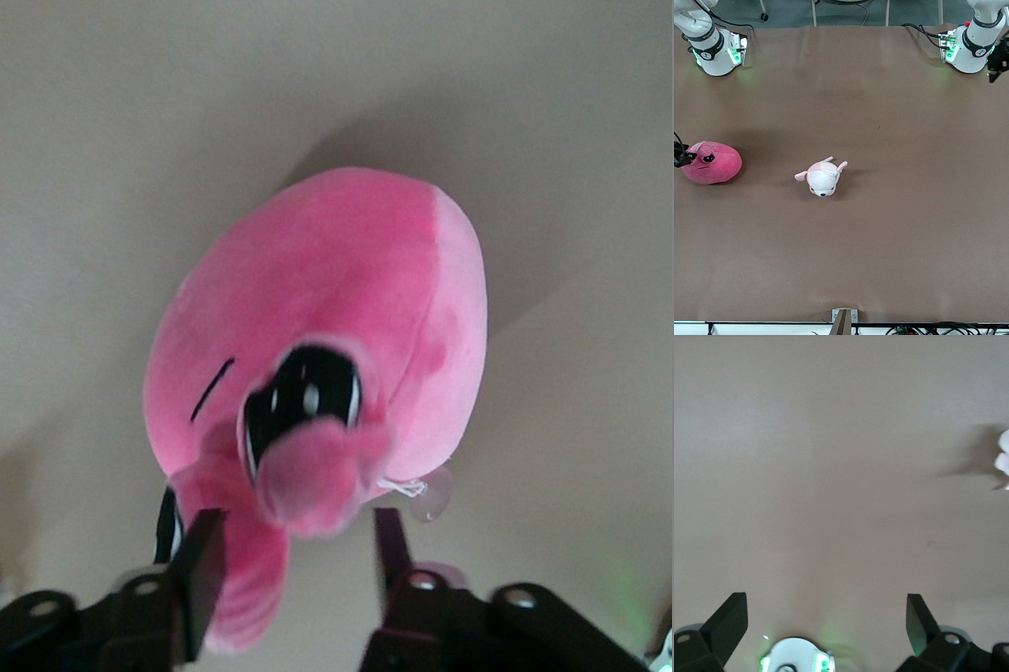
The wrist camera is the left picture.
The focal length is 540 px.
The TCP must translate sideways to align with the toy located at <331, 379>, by 1.0 centimetres right.
